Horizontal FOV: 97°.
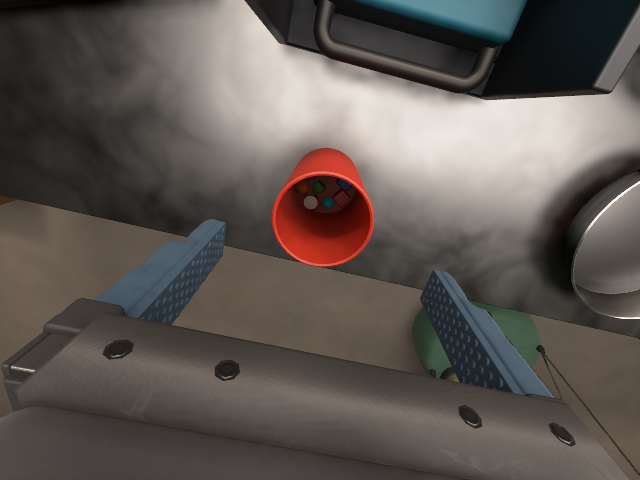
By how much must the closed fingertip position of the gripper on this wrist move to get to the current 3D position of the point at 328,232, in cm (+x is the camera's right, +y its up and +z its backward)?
(0.4, 1.9, -10.7)

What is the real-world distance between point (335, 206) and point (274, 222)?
0.122 meters

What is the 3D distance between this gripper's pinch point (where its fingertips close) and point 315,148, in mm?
172

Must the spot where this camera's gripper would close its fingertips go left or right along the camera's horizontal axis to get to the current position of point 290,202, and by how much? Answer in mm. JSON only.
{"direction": "left", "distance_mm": 31}

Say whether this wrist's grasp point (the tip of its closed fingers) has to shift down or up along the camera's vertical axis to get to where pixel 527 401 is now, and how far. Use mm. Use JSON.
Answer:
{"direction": "down", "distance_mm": 26}

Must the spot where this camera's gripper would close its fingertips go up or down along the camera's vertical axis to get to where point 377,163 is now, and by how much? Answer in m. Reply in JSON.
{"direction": "up", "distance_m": 0.091}

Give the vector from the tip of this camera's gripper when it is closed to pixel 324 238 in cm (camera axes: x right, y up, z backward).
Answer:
(0.0, 1.3, -9.6)

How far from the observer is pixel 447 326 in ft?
0.412

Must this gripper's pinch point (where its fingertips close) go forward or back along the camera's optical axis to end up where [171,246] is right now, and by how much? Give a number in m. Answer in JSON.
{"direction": "back", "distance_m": 0.041}

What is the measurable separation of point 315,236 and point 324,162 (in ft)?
0.225

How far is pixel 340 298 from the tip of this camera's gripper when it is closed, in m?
1.289

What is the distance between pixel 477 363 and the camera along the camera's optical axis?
4.06 inches

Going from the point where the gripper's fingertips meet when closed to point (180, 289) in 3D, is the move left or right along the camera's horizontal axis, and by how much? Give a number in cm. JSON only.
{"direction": "left", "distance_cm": 5.5}

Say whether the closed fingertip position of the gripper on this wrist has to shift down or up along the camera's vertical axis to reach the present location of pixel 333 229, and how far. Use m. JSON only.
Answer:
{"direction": "up", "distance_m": 0.022}

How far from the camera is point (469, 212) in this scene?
311 mm

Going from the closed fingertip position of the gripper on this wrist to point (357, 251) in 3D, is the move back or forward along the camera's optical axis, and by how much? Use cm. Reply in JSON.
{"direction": "forward", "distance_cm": 5.0}

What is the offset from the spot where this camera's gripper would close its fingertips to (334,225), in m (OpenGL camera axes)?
(0.010, 0.026, -0.120)

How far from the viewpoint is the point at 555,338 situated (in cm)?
146.5

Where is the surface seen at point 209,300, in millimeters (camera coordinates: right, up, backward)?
(-563, -308, -1441)

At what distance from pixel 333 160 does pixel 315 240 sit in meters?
0.068
